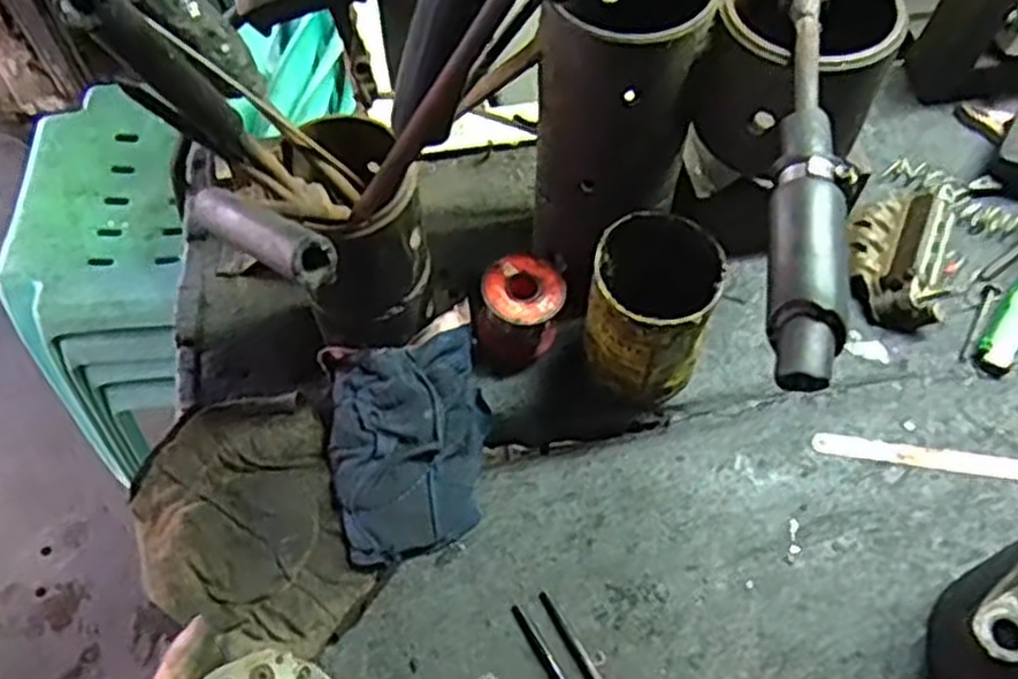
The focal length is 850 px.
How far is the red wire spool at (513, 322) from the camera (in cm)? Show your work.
Edge pixels: (515, 253), (515, 374)
Physical size: about 8.1 cm
Size in pixels = 374 - 253 = 121 px
Distance from the camera = focal length * physical size / size in pixels = 850 * 8.1 / 121 = 56.9 cm
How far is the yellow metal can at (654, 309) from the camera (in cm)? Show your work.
Edge pixels: (651, 211), (651, 407)
Physical size: about 12.2 cm
Size in pixels = 407 - 211 = 196 px
Distance from the camera = focal length * physical size / size in pixels = 850 * 12.2 / 196 = 52.9 cm
